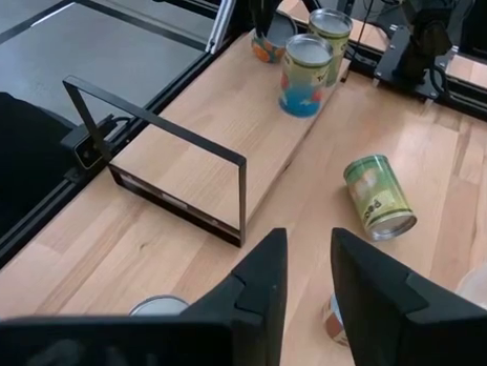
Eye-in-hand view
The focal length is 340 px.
Prompt: If a vertical line swept across the image from left to right, which would it hit last: the silver-topped can at <306, 59> or the green-labelled can at <381, 205>?
Response: the green-labelled can

Prompt: Of the left or right border of the picture, which does the green-labelled can at <381, 205> sit nearer to?
Response: right

Prompt: If the picture were flipped upside down, would the silver-topped can at <306, 59> be above the green-labelled can at <381, 205>?
Response: no

